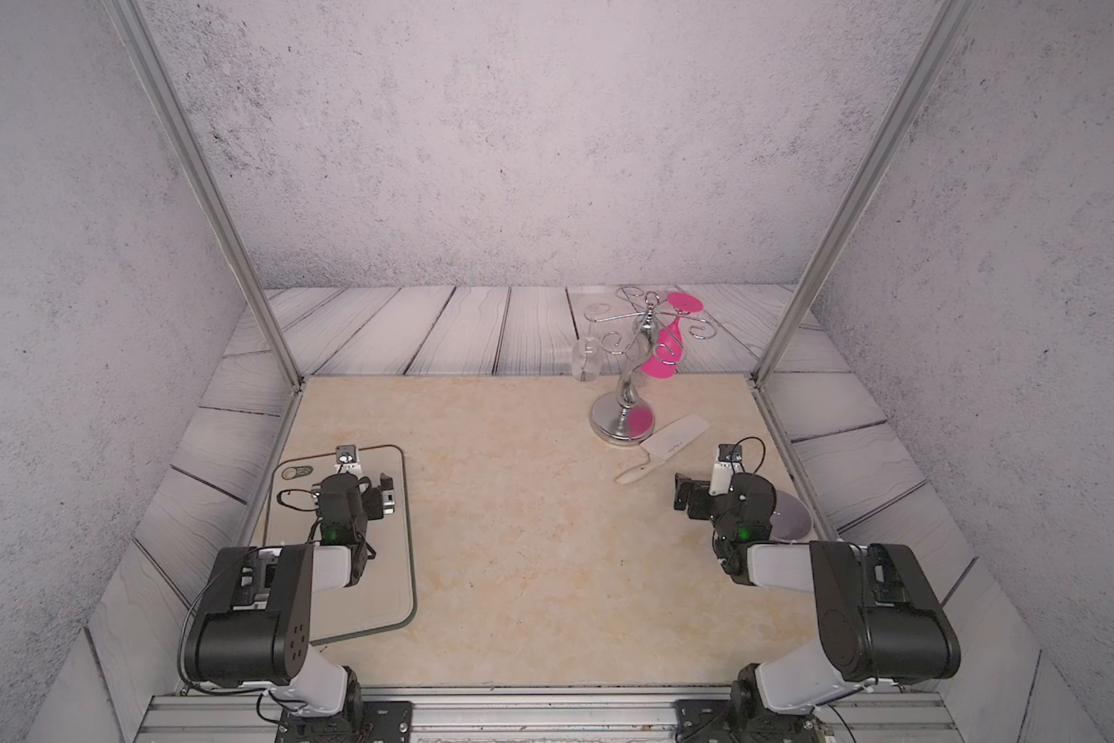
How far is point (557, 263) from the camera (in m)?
1.04
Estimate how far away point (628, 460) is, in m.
1.08
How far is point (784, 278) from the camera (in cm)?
106.6
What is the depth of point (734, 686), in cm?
68.2
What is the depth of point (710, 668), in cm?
80.6
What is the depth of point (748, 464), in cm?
107.4
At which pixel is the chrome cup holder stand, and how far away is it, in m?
(623, 418), 1.131 m
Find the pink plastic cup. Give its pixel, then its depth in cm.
(670, 345), 102.6 cm
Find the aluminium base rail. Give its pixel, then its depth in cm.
(879, 726), 75.7 cm
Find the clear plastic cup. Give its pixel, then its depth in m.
(586, 357), 1.087 m
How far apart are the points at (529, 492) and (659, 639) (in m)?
0.36
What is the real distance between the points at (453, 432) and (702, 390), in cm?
62.4
